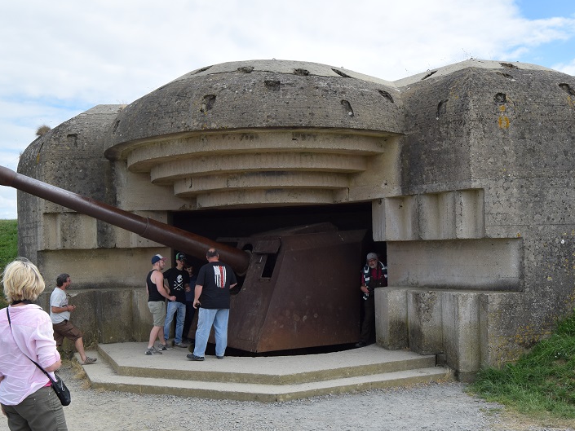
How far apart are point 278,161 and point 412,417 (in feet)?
11.0

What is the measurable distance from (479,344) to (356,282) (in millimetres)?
2158

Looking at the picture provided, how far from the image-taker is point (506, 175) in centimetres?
715

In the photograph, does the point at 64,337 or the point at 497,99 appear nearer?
the point at 497,99

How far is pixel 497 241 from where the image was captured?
23.8ft

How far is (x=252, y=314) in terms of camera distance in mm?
8234

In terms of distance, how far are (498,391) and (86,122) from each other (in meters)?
6.49

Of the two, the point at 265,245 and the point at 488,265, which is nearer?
the point at 488,265

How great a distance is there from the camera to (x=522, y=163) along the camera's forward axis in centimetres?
717

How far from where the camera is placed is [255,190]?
321 inches

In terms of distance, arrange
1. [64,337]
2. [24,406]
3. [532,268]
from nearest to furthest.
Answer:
1. [24,406]
2. [532,268]
3. [64,337]

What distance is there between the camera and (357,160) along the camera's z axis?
825 cm

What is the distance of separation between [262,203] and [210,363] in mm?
2046

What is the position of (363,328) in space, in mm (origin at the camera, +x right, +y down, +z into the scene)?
(990, 1480, 8766)

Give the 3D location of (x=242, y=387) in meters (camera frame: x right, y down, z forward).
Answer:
(-0.44, 1.67, 6.52)

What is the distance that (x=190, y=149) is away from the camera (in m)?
7.73

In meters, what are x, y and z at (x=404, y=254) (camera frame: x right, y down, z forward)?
(1.45, 0.48, 8.31)

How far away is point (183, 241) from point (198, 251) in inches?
8.5

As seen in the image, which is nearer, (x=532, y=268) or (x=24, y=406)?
(x=24, y=406)

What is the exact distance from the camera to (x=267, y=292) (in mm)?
8235

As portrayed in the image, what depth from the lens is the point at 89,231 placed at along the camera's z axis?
912cm

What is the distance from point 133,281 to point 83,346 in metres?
1.13

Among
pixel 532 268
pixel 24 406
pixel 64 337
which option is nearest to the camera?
pixel 24 406
